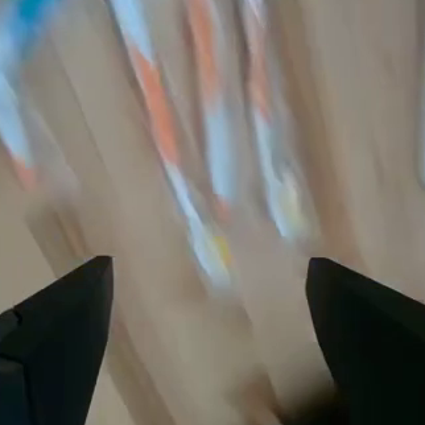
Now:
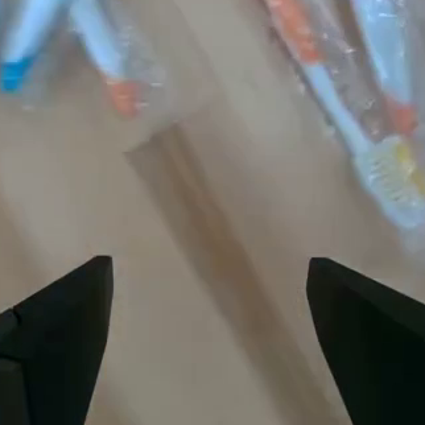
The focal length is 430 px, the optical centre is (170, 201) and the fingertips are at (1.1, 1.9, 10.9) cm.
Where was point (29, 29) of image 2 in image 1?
out of view
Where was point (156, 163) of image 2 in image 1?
[50, 231]
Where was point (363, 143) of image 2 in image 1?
[197, 225]
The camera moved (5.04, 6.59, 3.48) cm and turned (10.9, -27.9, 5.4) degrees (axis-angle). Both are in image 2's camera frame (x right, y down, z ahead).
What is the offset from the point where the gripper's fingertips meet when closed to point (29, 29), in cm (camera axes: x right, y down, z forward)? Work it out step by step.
Same point in image 1: out of view, so can't triangulate
Depth by eye ~ 14.7 cm
Right of the camera = (x - centre x) * depth / focal length = (29 - 170) * 14.7 / 430 = -4.8 cm
Down from the camera = (y - centre y) * depth / focal length = (29 - 201) * 14.7 / 430 = -5.9 cm
From the fingertips = (right, down, depth) - fingertips = (-4.8, -5.9, 14.7) - (1.1, 1.9, 10.9) = (-5.9, -7.8, 3.8) cm
Between the fingers? no
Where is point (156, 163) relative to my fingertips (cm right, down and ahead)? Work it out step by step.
Same point in image 1: (50, 231)
Lens distortion: small
With the camera's turn undone = (50, 231) rotated by (-10.9, 27.9, -5.4) degrees = (271, 317)
Parallax in y = 317 - 163 = 154 px
Pixels from centre = 317 - 201 = 116 px
Depth = (focal length * move down - pixels from centre * move ahead) / parallax = (430 * 6.59 - 116 * 3.48) / 154 = (2833.7 - 403.68) / 154 = 2430.02 / 154 = 15.8 cm
Right of the camera = (x - centre x) * depth / focal length = (156 - 170) * 15.8 / 430 = -0.5 cm
Down from the camera = (y - centre y) * depth / focal length = (163 - 201) * 15.8 / 430 = -1.4 cm
From the fingertips = (right, down, depth) - fingertips = (-0.5, -1.4, 15.8) - (1.1, 1.9, 10.9) = (-1.6, -3.3, 4.9) cm
Between the fingers? no
